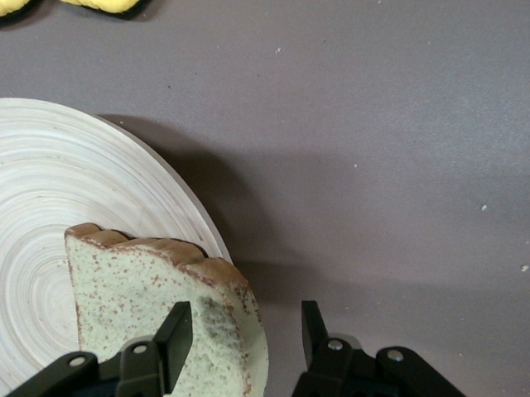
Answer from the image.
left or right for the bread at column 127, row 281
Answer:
Left, that's it.
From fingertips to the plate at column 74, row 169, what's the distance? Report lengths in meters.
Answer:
Something like 0.138 m.
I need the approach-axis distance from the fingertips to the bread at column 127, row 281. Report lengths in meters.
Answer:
0.025 m.
